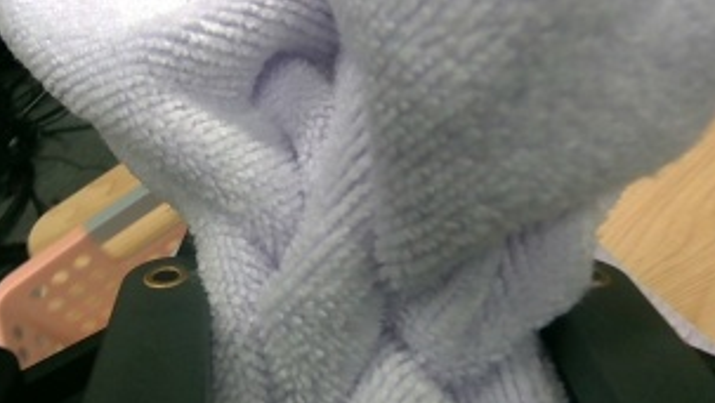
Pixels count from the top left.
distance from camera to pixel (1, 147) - 51.6 inches
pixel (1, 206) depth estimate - 51.9 inches
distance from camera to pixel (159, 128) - 2.6 inches
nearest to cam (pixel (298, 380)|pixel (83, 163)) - pixel (298, 380)
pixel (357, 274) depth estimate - 2.6 inches
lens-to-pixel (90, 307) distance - 12.0 inches
